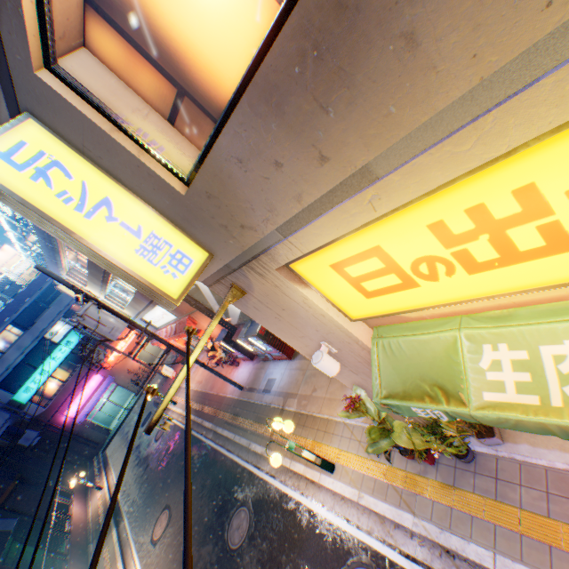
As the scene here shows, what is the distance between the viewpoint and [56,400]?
29156 millimetres

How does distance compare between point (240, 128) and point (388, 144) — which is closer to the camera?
point (388, 144)

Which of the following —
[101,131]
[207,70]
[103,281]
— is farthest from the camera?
[103,281]

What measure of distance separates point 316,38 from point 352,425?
845 cm

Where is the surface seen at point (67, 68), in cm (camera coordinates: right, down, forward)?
(-215, -214, 282)

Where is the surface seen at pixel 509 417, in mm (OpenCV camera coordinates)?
(2140, 1262, 2701)

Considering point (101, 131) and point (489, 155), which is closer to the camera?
point (489, 155)

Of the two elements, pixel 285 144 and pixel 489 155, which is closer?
pixel 489 155

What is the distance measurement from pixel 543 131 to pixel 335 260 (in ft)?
6.47

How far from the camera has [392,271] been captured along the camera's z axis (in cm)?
301

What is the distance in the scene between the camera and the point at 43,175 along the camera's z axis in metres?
3.10

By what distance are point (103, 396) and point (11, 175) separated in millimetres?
36309

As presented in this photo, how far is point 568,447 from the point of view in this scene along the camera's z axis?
4.56m

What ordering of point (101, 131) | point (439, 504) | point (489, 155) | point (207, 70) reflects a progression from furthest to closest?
point (439, 504) → point (101, 131) → point (207, 70) → point (489, 155)

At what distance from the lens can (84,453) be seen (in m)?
29.8

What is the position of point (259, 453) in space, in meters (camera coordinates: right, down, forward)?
(-0.94, 6.26, 10.52)

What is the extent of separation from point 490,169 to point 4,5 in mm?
3828

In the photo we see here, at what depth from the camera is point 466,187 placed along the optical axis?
6.63 ft

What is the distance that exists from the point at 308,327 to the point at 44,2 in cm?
441

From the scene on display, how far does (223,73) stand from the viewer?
258 cm

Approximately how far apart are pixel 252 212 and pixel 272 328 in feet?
9.41

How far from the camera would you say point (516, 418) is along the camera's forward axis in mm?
2656

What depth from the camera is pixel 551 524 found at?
4211mm
